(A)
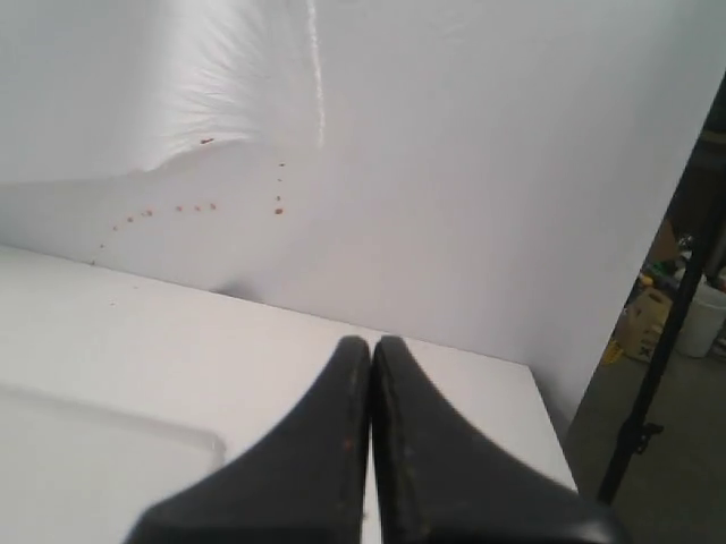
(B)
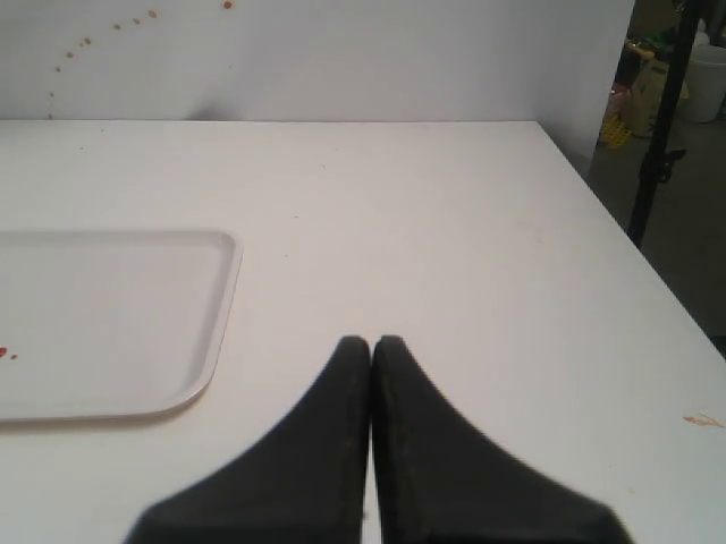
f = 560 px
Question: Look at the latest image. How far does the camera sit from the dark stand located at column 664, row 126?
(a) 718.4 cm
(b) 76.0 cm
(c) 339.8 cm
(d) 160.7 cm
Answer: b

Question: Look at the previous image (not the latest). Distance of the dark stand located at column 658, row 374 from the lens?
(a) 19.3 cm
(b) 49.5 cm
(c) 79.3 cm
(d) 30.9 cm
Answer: c

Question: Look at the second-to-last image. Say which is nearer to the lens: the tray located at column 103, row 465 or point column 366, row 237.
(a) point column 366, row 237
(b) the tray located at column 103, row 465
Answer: b

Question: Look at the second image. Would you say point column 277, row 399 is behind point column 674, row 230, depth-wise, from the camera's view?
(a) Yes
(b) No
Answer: b

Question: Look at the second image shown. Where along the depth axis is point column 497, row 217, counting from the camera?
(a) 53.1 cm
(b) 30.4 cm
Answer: a

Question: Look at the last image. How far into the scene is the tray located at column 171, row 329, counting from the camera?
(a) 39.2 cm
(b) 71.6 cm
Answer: a

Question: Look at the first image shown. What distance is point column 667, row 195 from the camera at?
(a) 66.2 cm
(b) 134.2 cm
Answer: a

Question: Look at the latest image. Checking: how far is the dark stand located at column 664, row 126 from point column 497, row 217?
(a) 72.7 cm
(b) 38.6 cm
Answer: b

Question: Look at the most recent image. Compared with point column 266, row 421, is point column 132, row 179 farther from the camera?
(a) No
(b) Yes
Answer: b

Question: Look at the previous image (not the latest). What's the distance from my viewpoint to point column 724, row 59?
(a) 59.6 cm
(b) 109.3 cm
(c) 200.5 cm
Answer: a

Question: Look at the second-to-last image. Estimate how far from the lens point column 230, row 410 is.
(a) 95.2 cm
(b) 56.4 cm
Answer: b

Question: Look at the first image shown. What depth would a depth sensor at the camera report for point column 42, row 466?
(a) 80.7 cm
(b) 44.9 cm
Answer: b

